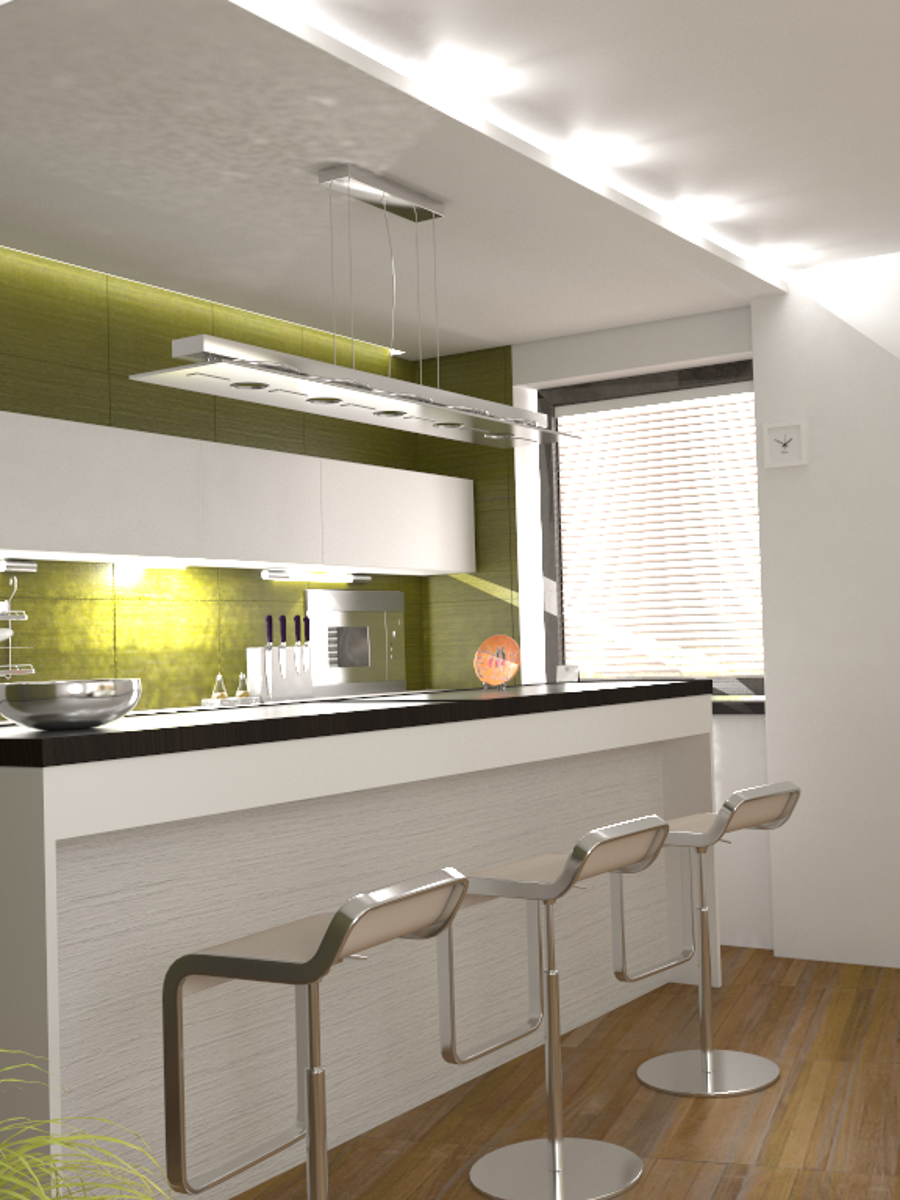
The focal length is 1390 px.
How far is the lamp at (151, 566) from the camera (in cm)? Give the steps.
Edges: (115, 564), (186, 566)
Actual span ~ 26.5 cm
Span in pixels = sqrt((186 - 115)**2 + (566 - 564)**2) = 71 px
Distance from the camera = focal length * actual span / span in pixels = 1390 * 26.5 / 71 = 518.8 cm
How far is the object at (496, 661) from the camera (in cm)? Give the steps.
Edges: (497, 634), (497, 687)
Actual span ~ 18.6 cm
Span in pixels = 687 - 634 = 53 px
Distance from the camera = focal length * actual span / span in pixels = 1390 * 18.6 / 53 = 487.8 cm
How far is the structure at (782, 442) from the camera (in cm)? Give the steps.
Edges: (785, 423), (785, 467)
Actual span ~ 17.4 cm
Span in pixels = 467 - 423 = 44 px
Distance from the camera = focal length * actual span / span in pixels = 1390 * 17.4 / 44 = 549.7 cm
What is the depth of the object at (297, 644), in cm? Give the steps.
Edges: (296, 615), (298, 672)
Actual span ~ 23.2 cm
Span in pixels = sqrt((298 - 296)**2 + (672 - 615)**2) = 57 px
Distance from the camera = focal length * actual span / span in pixels = 1390 * 23.2 / 57 = 565.8 cm
